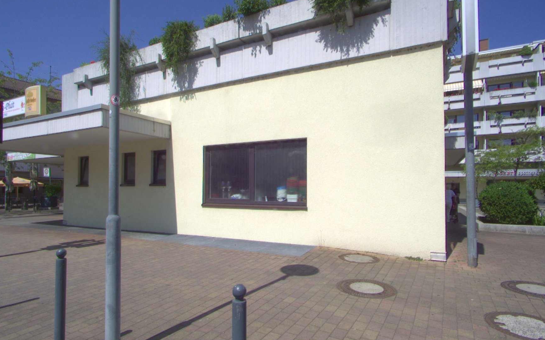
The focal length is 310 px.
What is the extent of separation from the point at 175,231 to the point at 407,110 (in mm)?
6471

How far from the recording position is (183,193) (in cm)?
850

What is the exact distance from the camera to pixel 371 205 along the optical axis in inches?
246

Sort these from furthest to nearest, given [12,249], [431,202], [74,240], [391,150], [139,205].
[139,205] → [74,240] → [12,249] → [391,150] → [431,202]

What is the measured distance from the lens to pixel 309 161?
6.86 m

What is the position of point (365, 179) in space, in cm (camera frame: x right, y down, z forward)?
(189, 18, 635)

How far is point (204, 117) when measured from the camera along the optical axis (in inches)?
325

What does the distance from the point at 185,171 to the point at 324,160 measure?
13.0ft

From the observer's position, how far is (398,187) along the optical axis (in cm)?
607

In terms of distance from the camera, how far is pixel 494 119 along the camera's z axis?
30604mm

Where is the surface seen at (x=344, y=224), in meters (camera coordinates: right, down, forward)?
(1.50, 1.09, 6.46)

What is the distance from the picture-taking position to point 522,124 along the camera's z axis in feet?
102

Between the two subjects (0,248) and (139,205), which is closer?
(0,248)

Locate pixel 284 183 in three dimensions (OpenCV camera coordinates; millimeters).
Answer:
(289, 298, 7242)

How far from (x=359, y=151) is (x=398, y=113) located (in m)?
1.00

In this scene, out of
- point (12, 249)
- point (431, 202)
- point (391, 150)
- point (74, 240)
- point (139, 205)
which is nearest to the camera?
point (431, 202)

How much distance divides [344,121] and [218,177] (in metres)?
4.85

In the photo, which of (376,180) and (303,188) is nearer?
(376,180)

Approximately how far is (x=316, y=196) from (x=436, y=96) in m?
2.94

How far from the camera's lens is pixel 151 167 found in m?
9.16

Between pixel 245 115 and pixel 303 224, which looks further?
pixel 245 115

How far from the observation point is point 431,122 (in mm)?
5843

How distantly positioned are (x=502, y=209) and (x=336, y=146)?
7165 mm
